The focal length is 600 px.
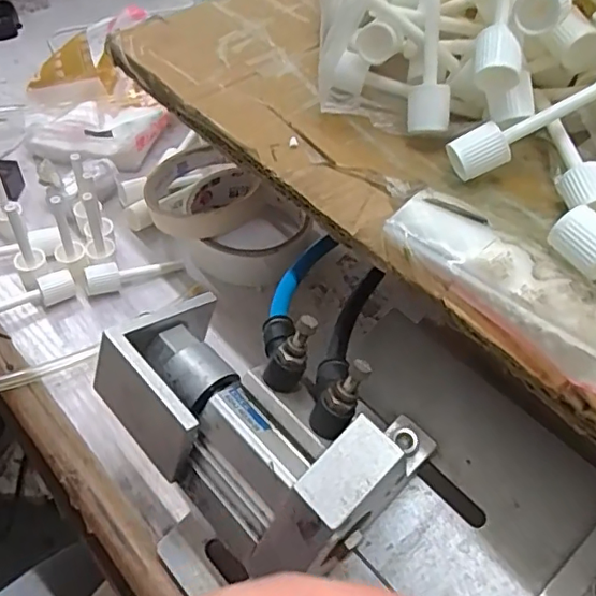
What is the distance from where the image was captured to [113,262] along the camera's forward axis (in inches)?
15.07

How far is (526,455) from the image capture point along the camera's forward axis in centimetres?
27.1

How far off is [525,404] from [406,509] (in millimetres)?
72

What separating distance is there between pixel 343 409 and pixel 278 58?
0.20 meters

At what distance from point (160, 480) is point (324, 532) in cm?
13.4

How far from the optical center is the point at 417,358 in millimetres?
298

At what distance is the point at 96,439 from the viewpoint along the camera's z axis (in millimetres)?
321

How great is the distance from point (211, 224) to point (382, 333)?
13.6 cm

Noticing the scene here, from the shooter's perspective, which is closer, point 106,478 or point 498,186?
point 498,186

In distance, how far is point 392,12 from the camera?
0.27 metres

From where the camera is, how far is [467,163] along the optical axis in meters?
0.25

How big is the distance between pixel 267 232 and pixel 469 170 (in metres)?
0.21

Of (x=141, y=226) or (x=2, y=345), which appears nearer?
(x=2, y=345)

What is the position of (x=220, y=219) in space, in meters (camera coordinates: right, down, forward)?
(-0.048, -0.049, 0.374)

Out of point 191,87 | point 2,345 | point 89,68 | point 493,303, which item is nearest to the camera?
point 493,303

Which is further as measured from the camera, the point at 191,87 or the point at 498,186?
the point at 191,87

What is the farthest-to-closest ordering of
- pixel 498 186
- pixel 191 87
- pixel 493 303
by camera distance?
pixel 191 87
pixel 498 186
pixel 493 303

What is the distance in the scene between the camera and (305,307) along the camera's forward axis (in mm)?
404

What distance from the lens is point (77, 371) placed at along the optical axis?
35.0 cm

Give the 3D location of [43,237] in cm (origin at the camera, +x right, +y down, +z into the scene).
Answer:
(-16.7, -4.0, 38.9)

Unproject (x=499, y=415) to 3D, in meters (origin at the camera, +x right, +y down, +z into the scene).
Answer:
(0.091, 0.053, 0.281)

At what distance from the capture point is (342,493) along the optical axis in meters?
0.21

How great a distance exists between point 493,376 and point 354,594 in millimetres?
147
